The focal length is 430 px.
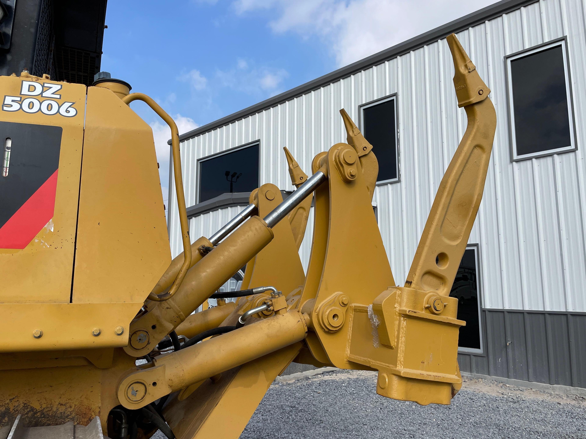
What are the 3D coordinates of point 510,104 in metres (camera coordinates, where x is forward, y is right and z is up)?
(7.55, 3.78, 2.01)

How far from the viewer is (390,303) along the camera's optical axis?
7.26 feet

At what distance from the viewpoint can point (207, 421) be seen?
219cm

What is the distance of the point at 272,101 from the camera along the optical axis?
11.1 m

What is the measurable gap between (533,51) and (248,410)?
7811mm

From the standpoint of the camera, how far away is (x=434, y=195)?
827cm

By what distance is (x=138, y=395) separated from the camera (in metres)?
2.00

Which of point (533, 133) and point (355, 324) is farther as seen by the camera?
point (533, 133)

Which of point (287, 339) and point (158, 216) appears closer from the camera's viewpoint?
point (158, 216)

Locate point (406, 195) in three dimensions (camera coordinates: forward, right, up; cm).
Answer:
(859, 224, 48)

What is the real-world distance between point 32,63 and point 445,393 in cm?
272

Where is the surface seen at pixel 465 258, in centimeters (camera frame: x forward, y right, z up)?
(793, 315, -71)

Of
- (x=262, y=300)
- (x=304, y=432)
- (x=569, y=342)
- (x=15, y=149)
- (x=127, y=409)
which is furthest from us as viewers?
(x=569, y=342)

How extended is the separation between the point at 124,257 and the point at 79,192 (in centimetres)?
31

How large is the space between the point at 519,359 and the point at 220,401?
648 cm

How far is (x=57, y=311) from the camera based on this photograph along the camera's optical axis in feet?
5.04

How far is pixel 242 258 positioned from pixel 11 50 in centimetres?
154

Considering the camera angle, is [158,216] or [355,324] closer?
[158,216]

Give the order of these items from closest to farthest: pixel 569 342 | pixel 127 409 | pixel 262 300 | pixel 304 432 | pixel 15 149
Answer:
pixel 15 149
pixel 127 409
pixel 262 300
pixel 304 432
pixel 569 342

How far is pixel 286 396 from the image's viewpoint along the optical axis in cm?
635

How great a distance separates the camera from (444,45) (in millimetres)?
8344

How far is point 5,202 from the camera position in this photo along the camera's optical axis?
160 cm

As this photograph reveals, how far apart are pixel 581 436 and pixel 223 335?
184 inches
